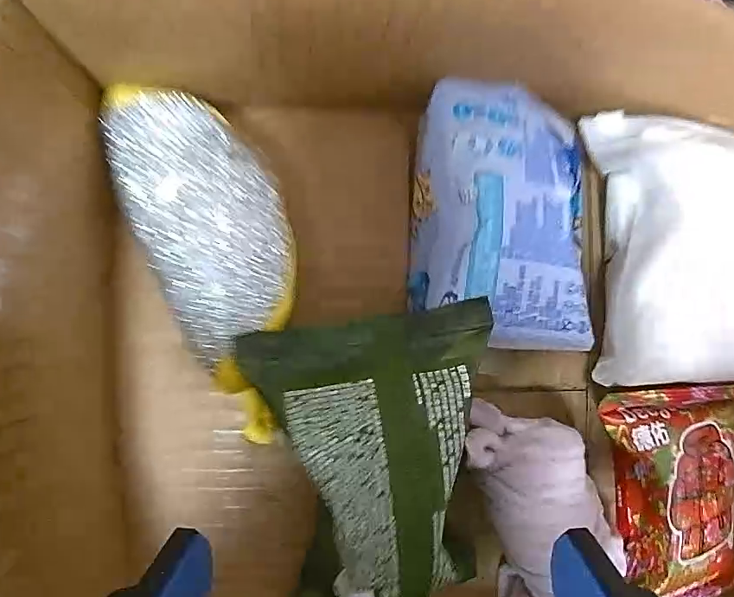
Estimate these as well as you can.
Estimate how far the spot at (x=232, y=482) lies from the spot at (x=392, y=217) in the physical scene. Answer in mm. They're about 122 mm apart.
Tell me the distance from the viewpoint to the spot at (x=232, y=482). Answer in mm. The camera is 196 mm from the spot at (x=232, y=482).
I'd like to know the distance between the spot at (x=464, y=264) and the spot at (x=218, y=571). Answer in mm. Estimated: 156 mm.
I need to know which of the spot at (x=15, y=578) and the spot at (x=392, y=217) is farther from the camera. The spot at (x=392, y=217) is more distant.
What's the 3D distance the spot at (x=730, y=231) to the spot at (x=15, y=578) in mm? 262 mm or so.
